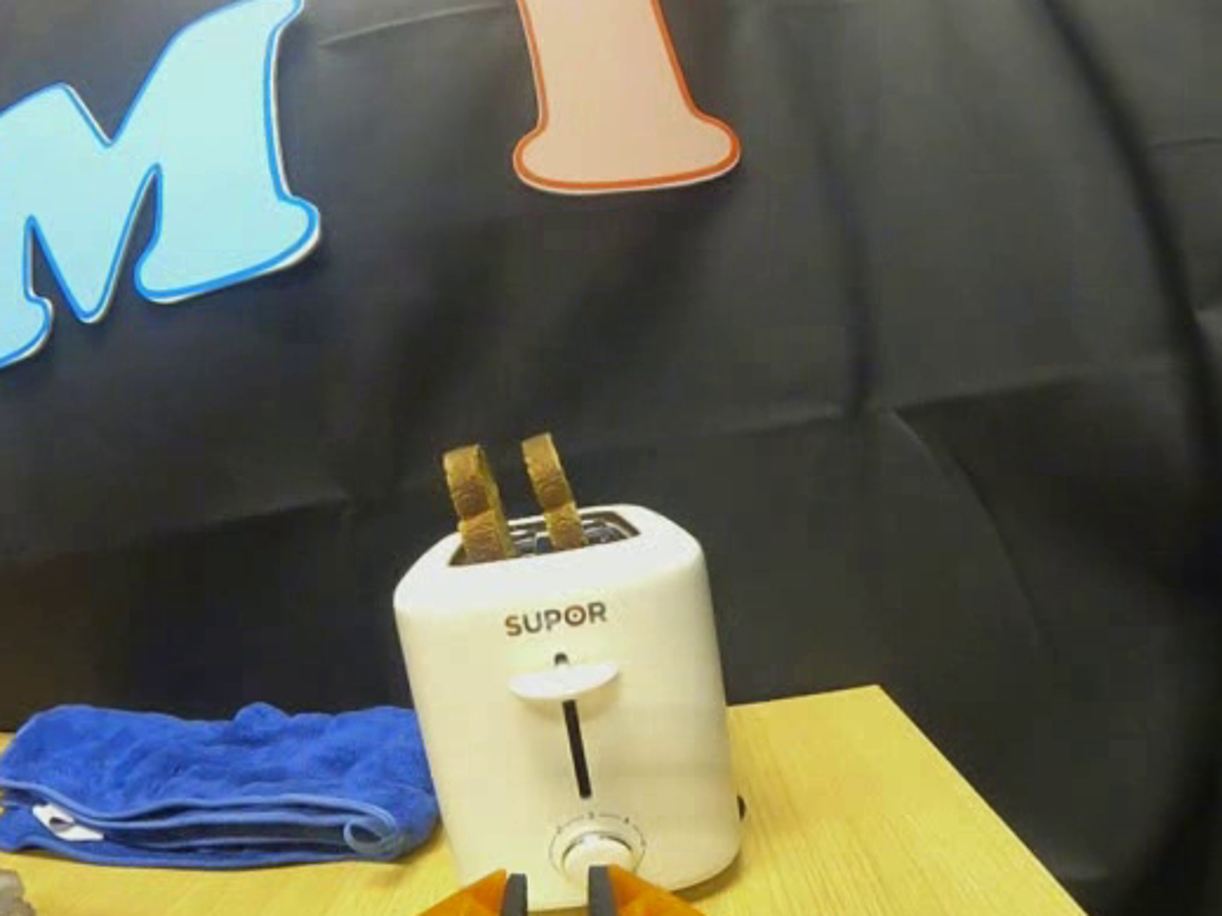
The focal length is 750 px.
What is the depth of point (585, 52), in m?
0.431
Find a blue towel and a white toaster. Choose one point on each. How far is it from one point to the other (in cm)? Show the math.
Blue towel: at (267, 787), depth ≈ 37.0 cm
White toaster: at (559, 646), depth ≈ 25.7 cm
Difference across the image ≈ 19.0 cm
Depth difference = 37.0 − 25.7 = 11.3 cm
Straight-line distance = √(difference across the image² + depth difference²) = √(19.0² + 11.3²) = 22.1 cm
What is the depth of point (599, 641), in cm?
25.7
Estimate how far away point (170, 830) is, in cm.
35.3
